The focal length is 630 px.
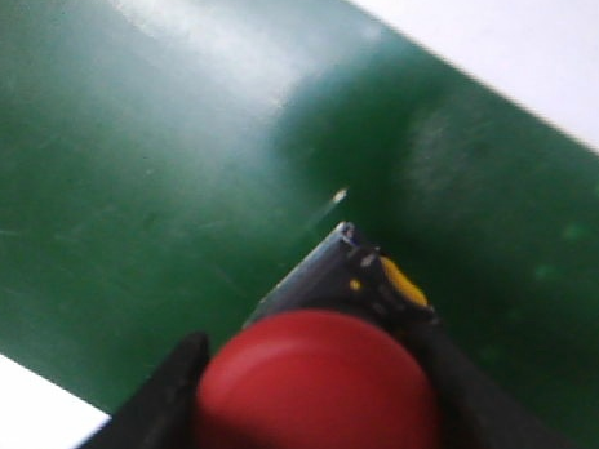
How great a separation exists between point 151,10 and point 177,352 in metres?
0.119

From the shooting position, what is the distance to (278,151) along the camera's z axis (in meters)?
0.188

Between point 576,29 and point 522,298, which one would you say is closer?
point 522,298

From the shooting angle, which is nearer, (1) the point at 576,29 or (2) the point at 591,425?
(2) the point at 591,425

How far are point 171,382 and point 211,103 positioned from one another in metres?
0.111

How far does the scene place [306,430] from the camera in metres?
0.085

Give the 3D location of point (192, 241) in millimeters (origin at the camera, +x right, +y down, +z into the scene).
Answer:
(-33, 5, 195)

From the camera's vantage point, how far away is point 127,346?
0.202 m

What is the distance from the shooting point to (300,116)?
18.6 centimetres

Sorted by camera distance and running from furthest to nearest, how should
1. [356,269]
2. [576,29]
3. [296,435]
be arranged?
[576,29] > [356,269] > [296,435]

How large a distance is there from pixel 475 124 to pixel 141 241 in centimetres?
10.6

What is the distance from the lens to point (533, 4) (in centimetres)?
24.2

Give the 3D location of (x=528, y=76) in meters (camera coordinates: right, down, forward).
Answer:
(0.089, -0.057, 0.246)

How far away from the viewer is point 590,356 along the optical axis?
189 millimetres

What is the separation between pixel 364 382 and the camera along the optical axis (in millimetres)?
85

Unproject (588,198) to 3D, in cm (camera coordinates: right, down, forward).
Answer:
(8.2, -0.8, 18.0)

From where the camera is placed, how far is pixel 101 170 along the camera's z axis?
7.64 inches

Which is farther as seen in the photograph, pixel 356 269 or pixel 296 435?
pixel 356 269

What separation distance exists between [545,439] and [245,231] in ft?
0.417

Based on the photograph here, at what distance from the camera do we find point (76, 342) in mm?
204

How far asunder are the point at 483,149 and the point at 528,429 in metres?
0.115

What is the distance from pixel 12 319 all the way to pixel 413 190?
0.132 metres

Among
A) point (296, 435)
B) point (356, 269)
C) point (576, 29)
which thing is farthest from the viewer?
point (576, 29)
